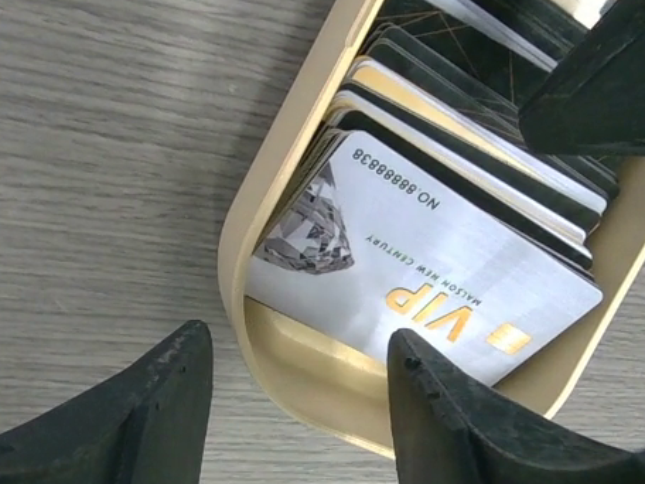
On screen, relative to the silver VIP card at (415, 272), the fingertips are lower.
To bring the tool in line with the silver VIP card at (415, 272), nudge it right.
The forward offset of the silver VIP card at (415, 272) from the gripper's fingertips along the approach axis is 1.6 centimeters.
